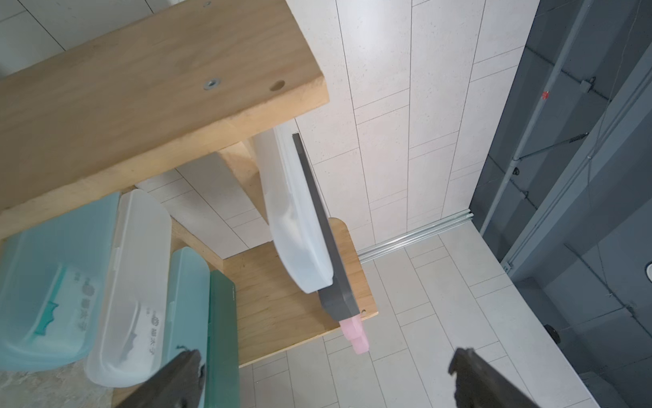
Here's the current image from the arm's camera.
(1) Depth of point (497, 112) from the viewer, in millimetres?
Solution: 626
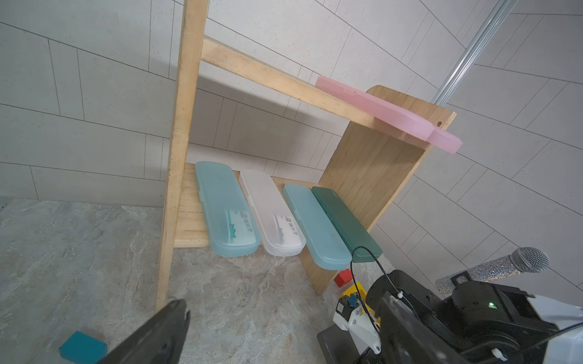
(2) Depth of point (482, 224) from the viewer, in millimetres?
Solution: 626
